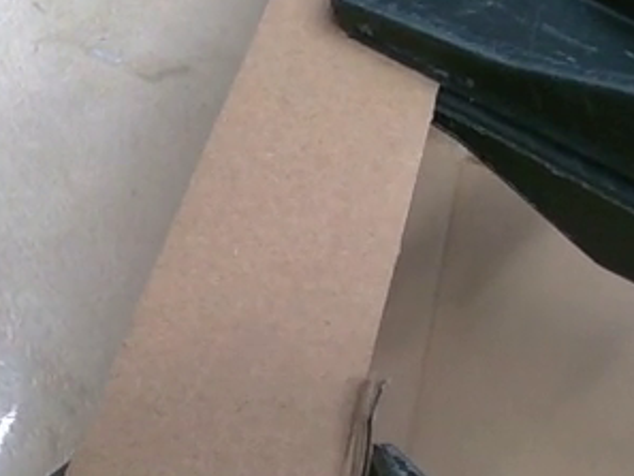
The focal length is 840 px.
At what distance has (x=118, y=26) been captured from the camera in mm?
257

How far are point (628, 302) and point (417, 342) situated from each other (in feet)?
0.335

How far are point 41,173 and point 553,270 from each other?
0.179m

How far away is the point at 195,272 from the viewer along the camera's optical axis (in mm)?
108

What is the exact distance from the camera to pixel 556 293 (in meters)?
0.297

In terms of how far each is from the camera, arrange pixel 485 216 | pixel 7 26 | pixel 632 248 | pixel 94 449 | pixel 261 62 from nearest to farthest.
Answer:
pixel 94 449, pixel 261 62, pixel 632 248, pixel 7 26, pixel 485 216

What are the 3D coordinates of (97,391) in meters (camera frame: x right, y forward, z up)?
(-0.055, 0.204, -0.038)

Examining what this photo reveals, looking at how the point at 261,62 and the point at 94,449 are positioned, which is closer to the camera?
the point at 94,449

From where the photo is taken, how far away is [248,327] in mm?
105

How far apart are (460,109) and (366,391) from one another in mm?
53

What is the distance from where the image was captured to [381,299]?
0.109 m

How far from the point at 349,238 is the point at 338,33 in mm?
37

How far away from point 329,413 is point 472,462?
16.1cm

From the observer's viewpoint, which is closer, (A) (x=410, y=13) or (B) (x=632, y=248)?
(A) (x=410, y=13)

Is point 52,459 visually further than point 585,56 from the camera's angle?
Yes

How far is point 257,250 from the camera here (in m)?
0.110

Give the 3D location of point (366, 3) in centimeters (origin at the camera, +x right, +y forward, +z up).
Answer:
(0.7, 12.7, 3.4)

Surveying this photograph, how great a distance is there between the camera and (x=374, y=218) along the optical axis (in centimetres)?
11.5

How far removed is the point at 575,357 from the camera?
28.7 cm

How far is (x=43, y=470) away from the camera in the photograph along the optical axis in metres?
0.189

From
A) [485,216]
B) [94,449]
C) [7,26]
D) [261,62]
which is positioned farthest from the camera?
[485,216]

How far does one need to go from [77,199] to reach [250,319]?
134 mm

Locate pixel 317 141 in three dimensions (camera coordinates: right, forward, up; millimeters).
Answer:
(0, 120, 13)
